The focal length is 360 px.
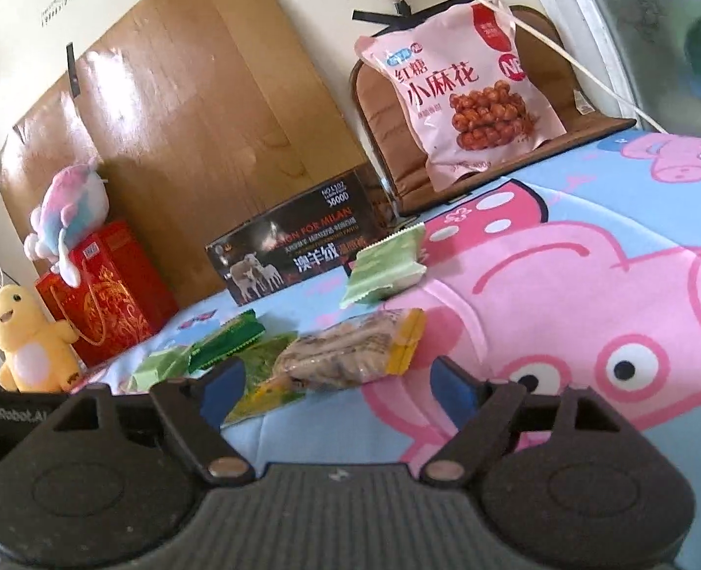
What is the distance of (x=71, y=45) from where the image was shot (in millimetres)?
441

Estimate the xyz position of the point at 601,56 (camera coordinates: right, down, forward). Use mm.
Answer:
(424, -373, 411)

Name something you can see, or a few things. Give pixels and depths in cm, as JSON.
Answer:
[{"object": "wooden board", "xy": [199, 108], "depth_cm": 49.7}, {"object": "red gift box", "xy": [105, 290], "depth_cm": 50.4}, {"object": "big pink snack bag", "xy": [464, 93], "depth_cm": 39.8}, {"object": "plush toy", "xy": [71, 206], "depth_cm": 43.8}, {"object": "yellow plush", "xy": [32, 344], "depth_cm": 43.1}, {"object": "brown cushion", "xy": [380, 103], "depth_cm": 49.6}]

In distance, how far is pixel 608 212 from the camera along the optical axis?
207 mm

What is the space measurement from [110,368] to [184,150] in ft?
1.212

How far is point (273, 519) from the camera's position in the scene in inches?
1.76

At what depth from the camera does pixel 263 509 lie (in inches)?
1.83

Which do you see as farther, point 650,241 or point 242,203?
point 242,203

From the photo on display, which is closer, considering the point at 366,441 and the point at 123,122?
the point at 366,441

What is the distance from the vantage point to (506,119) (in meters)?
0.405

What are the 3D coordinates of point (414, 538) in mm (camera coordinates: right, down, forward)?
(9, 35, 42)

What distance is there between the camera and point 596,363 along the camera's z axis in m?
0.125

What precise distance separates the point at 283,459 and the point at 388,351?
0.250 ft

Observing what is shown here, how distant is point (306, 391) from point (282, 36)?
50.4 centimetres

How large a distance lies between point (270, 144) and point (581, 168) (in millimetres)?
434

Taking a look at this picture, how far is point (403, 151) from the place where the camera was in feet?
1.717

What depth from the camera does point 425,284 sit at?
9.93 inches
